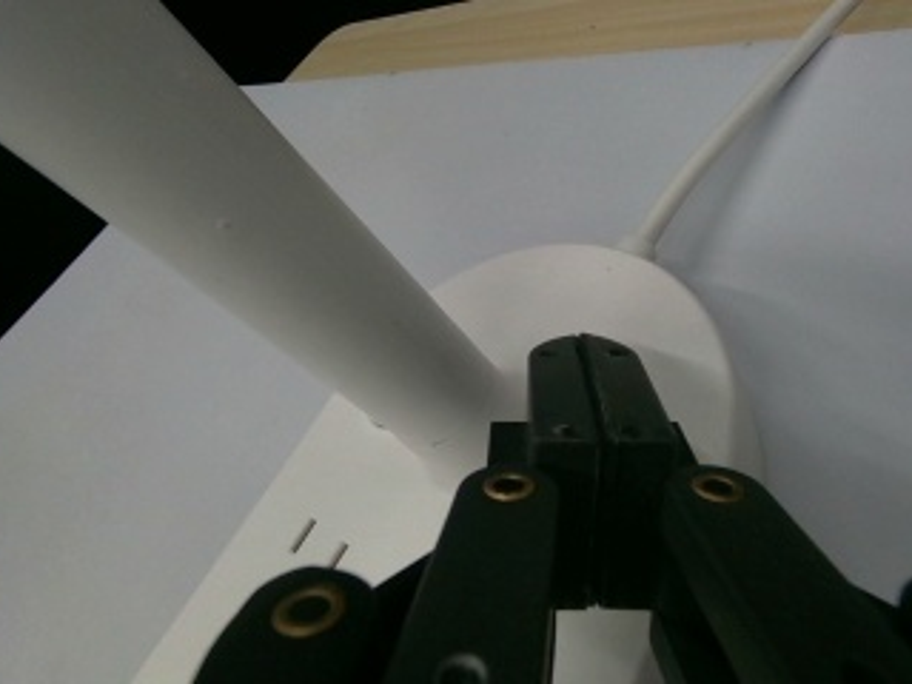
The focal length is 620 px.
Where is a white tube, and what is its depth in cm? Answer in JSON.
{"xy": [81, 78], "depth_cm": 6.1}
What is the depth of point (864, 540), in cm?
11.1
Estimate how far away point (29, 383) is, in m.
0.340
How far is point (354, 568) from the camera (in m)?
0.123
